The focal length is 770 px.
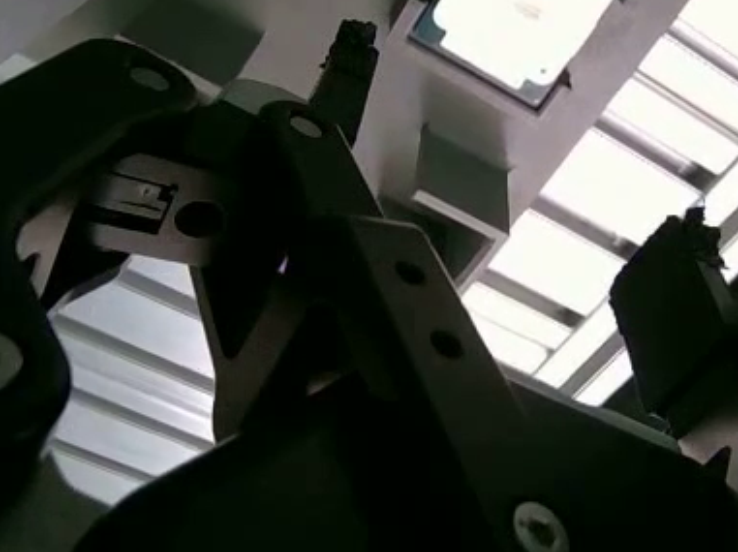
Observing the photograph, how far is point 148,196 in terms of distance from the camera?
0.110m

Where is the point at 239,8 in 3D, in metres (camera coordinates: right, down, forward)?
(-0.041, -0.084, 0.241)

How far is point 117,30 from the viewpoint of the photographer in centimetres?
25.2

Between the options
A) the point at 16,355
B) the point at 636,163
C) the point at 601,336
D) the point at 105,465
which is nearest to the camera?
the point at 16,355

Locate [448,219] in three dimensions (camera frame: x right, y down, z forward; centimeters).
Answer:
(2.9, -2.0, 27.8)

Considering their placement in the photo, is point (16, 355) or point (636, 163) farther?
point (636, 163)

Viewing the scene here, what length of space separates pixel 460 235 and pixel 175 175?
164 millimetres

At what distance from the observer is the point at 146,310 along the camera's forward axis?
1.107 ft

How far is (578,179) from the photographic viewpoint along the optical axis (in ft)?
0.895

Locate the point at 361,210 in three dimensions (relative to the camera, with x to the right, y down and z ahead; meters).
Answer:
(-0.001, -0.009, 0.103)

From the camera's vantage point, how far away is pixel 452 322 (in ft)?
0.278

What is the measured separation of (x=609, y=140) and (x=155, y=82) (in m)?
0.192

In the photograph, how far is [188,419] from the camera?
1.239ft

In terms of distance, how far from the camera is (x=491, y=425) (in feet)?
0.243

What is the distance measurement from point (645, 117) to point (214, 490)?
228 millimetres

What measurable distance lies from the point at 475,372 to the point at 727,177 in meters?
0.224

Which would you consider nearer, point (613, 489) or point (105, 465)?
point (613, 489)

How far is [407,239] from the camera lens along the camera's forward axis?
95mm

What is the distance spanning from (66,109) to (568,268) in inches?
9.22

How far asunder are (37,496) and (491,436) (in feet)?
0.126

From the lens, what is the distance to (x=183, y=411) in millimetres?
375

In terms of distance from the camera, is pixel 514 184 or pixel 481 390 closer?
pixel 481 390

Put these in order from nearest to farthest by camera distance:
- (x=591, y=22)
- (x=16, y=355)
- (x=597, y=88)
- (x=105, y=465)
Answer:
(x=16, y=355) → (x=591, y=22) → (x=597, y=88) → (x=105, y=465)
